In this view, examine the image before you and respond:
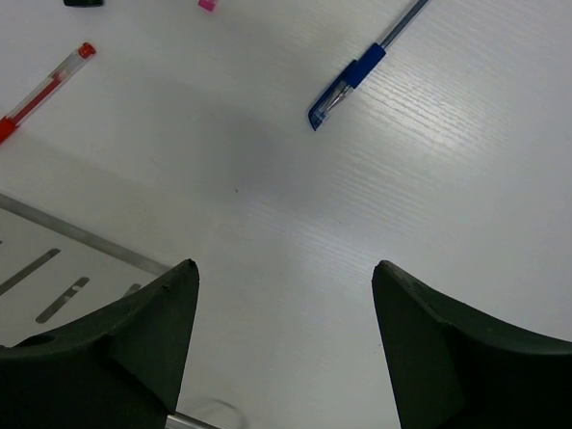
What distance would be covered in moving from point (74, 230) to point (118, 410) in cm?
26.2

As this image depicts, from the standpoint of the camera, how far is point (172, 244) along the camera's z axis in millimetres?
303

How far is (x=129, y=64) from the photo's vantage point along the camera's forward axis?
25.5cm

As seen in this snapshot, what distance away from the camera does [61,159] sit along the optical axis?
0.284 meters

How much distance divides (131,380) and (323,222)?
0.212 metres

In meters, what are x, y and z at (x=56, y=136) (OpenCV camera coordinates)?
(-0.169, -0.057, 0.278)

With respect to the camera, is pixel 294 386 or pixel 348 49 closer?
pixel 348 49

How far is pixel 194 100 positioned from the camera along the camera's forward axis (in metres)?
0.261

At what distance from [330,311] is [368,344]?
0.047 meters

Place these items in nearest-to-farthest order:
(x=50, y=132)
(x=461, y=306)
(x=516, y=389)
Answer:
(x=516, y=389)
(x=461, y=306)
(x=50, y=132)

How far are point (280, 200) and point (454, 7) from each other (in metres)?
0.167

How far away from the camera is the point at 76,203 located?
29.7cm

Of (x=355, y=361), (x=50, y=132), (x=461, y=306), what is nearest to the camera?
(x=461, y=306)

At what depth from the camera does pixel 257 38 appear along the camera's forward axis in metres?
0.242

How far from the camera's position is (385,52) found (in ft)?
0.764

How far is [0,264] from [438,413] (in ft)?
0.867

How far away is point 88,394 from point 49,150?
0.269 meters

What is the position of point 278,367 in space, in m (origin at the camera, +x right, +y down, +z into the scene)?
(-0.006, 0.138, 0.342)

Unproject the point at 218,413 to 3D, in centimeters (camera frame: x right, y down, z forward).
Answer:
(-6.6, 19.4, 37.0)

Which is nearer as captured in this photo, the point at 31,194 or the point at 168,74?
the point at 168,74

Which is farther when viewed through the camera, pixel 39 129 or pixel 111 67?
pixel 39 129

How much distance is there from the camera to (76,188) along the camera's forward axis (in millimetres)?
292

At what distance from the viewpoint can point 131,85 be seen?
0.260m
